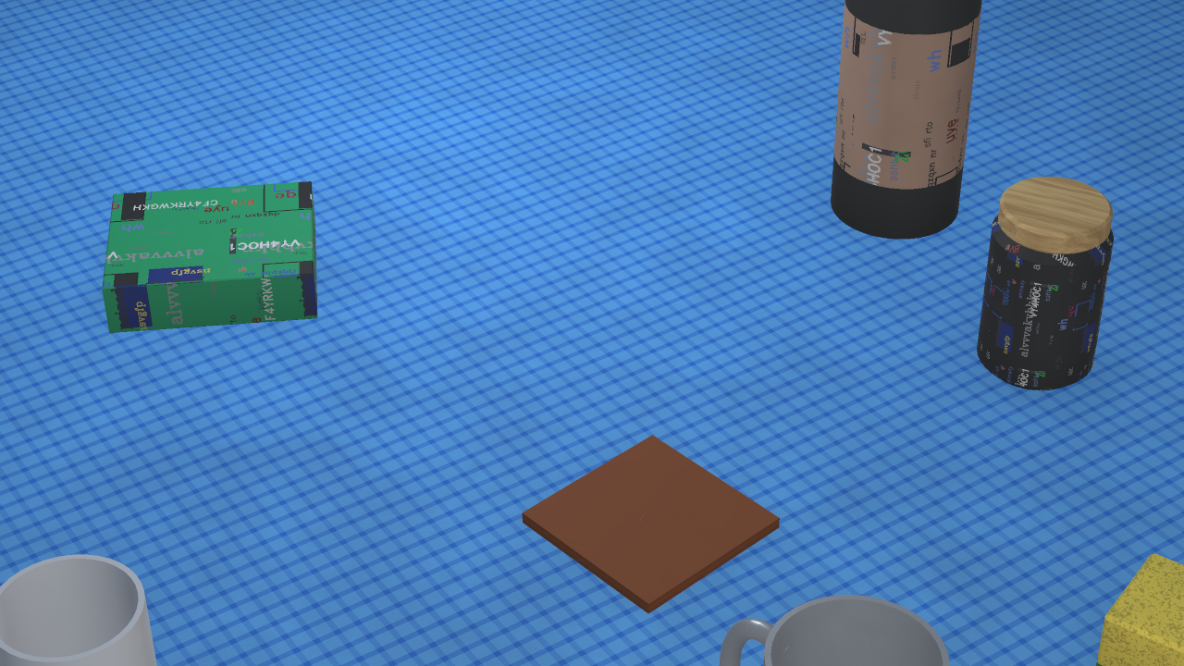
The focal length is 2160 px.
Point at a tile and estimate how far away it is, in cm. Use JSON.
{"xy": [650, 523], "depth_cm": 121.3}
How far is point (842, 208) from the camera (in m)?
1.471
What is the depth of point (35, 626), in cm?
105.1
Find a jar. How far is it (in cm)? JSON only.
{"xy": [1045, 283], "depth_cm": 126.9}
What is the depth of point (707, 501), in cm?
122.8
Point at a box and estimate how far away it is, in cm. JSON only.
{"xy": [211, 257], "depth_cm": 138.1}
